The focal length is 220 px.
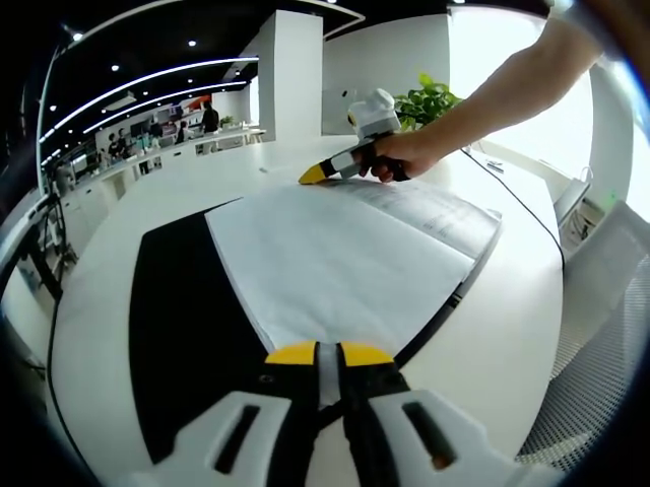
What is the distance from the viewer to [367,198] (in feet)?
0.93

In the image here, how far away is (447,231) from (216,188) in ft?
1.34

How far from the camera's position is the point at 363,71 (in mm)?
2497

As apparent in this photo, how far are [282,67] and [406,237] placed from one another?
2953 mm

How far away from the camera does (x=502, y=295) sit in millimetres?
149

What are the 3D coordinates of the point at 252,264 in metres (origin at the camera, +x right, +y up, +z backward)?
(-0.070, -0.020, -0.189)

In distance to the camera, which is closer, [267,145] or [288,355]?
[288,355]

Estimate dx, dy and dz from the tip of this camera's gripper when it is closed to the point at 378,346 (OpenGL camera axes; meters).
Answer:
(0.028, -0.007, -0.005)

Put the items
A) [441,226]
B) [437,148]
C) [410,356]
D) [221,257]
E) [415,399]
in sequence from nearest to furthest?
[415,399] < [410,356] < [221,257] < [441,226] < [437,148]

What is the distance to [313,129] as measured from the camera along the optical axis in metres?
2.77

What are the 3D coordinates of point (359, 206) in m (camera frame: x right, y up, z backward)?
(0.039, 0.047, -0.268)

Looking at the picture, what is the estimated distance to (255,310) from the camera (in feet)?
0.48

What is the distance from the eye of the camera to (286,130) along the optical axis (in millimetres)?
2546

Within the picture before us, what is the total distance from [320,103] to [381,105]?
116.24 inches

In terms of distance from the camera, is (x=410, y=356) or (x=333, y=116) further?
(x=333, y=116)

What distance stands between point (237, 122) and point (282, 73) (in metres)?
2.87

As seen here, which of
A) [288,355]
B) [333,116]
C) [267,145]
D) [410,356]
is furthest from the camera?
[333,116]

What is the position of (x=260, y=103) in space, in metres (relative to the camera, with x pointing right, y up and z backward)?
(-0.991, 2.030, -2.525)

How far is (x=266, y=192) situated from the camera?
334 mm

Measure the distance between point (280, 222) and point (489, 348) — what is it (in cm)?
24.4

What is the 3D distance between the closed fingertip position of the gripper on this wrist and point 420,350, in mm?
58

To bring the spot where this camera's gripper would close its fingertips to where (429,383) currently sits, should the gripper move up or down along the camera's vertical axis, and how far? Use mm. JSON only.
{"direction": "down", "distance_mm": 26}

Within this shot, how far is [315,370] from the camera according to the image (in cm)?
8.3

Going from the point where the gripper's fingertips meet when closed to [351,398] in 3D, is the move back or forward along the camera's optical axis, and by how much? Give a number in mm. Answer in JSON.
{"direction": "back", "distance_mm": 52}

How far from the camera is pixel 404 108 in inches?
29.74

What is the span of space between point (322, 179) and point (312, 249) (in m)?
0.16
